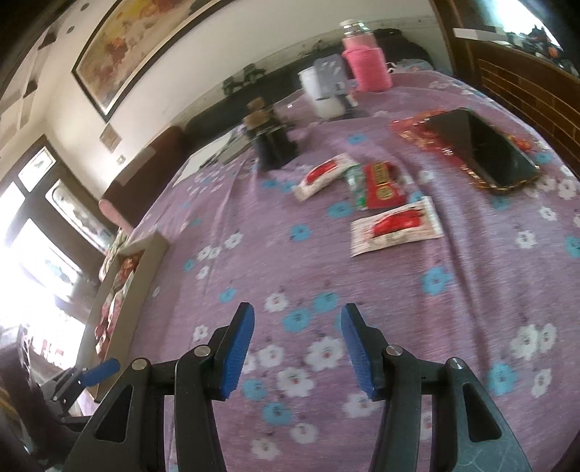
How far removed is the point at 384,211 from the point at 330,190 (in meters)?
0.073

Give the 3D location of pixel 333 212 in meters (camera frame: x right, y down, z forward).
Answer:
(0.037, -0.037, 0.215)

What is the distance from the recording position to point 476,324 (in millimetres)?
98

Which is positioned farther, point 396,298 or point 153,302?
point 153,302

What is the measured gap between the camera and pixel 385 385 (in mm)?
61

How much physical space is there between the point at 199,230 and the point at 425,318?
31.5cm

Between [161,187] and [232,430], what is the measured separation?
1711 millimetres

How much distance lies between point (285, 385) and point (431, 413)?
9.8 cm

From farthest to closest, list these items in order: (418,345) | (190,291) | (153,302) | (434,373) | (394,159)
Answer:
(153,302)
(190,291)
(394,159)
(418,345)
(434,373)

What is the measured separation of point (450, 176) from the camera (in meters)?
0.170

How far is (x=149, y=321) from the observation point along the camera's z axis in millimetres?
248

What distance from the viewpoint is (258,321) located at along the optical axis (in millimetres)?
178

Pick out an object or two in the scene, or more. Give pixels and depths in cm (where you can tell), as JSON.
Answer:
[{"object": "white cup", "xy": [317, 94], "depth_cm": 32.8}, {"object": "pink bottle", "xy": [366, 62]}, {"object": "flowered tablecloth", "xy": [326, 261], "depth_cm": 18.4}]

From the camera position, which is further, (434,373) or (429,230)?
(429,230)

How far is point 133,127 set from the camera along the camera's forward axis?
1.580 meters

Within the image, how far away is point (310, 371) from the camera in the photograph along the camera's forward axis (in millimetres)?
134

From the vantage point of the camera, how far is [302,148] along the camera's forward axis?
12.66 inches

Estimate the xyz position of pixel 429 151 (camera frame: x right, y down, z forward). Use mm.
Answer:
(148, -110, 199)
